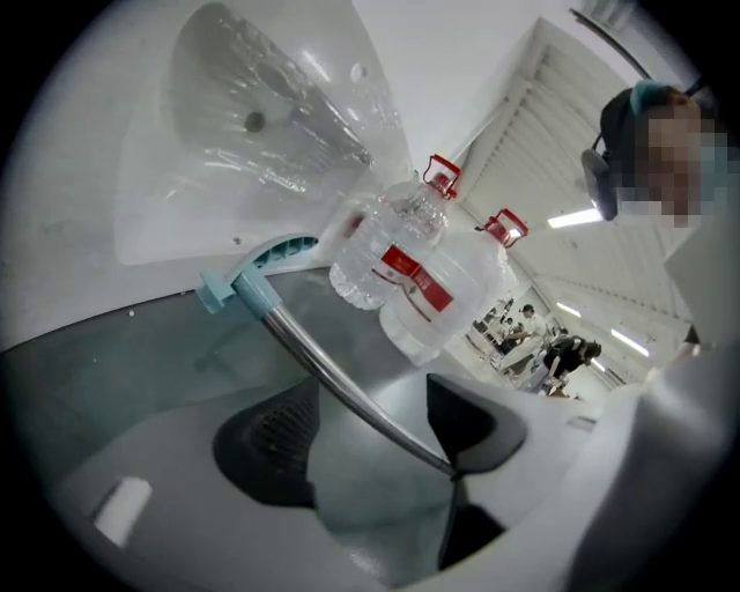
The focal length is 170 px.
(1) Distance from camera to the surface at x=291, y=208: does it exceed 50 cm?
Solution: no
(2) Which one's further back, the surface at x=244, y=193 or the surface at x=398, y=205? Answer in a sentence.
Solution: The more distant is the surface at x=398, y=205.
(3) Find the distance between the surface at x=311, y=155 and the camera. Report lengths in cm. Answer in a sentence.
Solution: It's about 26.0 cm away.
(4) Taking the surface at x=397, y=394 as the reference, how far behind it is the surface at x=501, y=185 in depth in cm? Tell me briefly.
Solution: Roughly 248.0 cm farther from the camera.
(5) How far into the scene is the surface at x=300, y=192, counting from the camera in cm? Answer in a sentence.
Solution: I'd estimate 31.8 cm.
(6) What is the true 3D distance from the surface at x=291, y=208 to the surface at x=244, y=193 in cm? Answer in a sentence.
Solution: I'd say 11.3 cm.
